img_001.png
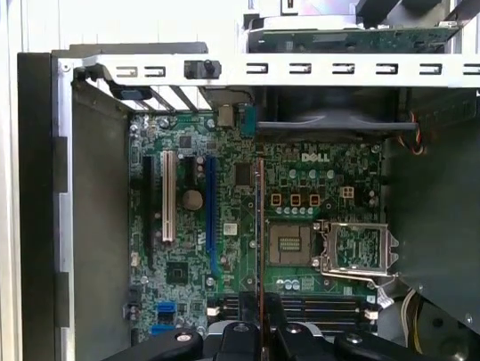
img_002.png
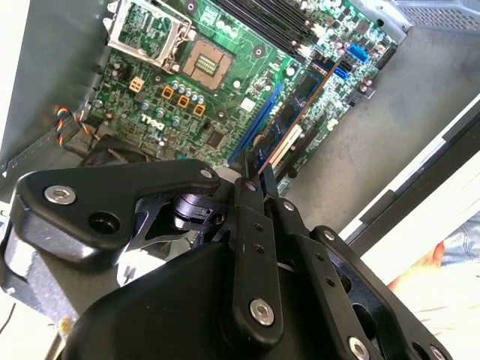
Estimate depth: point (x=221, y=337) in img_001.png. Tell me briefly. Close to 11 cm.
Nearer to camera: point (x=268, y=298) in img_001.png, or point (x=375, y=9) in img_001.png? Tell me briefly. Should be point (x=268, y=298) in img_001.png.
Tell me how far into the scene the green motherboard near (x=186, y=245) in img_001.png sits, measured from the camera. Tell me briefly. 35 cm from the camera.
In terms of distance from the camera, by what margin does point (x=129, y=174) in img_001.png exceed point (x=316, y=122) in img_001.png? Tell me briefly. 15 cm more distance.
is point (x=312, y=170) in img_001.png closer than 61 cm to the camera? Yes
